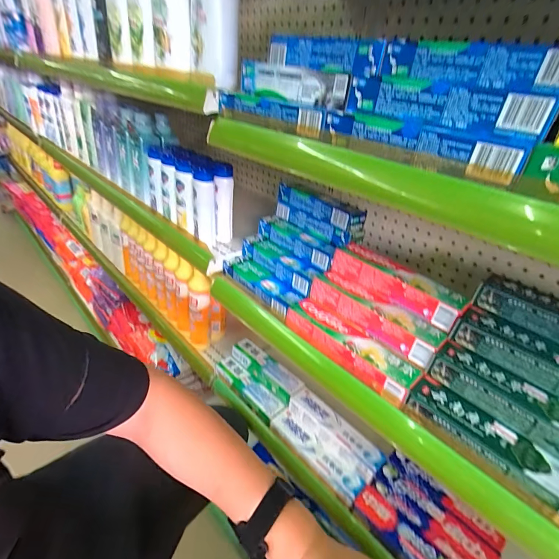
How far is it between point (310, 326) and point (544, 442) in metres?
0.295

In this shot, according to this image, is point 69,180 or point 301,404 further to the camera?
point 69,180

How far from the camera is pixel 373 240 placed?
0.767 m

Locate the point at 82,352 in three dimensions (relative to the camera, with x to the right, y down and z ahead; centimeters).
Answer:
(-17.8, 6.6, 29.9)

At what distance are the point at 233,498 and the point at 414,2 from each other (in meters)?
0.769

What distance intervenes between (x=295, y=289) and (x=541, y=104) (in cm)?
38.2

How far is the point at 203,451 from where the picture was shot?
340 millimetres

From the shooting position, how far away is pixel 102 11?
0.671 metres

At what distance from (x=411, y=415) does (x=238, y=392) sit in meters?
0.421

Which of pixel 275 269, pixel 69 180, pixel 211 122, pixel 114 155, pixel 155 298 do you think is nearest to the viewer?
pixel 211 122

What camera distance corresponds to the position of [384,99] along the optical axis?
0.364 metres

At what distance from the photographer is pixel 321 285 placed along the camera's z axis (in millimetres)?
526

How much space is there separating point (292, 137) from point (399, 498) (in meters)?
0.583

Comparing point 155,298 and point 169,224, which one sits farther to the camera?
point 155,298

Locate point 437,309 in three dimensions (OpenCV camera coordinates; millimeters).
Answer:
(215, 41, 448)

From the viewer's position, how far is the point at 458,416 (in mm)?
380

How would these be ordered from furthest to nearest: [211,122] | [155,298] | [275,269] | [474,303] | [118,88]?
[155,298] → [118,88] → [275,269] → [211,122] → [474,303]

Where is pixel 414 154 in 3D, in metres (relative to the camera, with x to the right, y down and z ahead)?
(0.129, -0.119, 0.315)

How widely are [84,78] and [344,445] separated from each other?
1.066 m

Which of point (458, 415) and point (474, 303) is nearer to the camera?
point (458, 415)

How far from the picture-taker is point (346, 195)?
2.281 ft

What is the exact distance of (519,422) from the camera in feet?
1.190

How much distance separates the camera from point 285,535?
0.315m
